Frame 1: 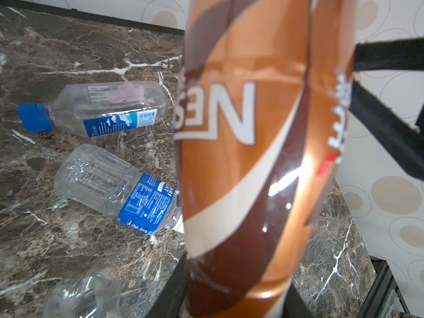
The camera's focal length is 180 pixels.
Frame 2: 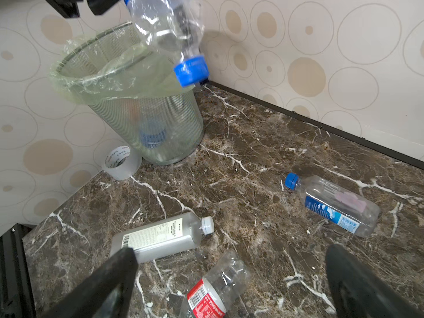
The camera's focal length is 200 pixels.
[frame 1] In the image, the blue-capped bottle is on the left.
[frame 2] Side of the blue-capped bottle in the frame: right.
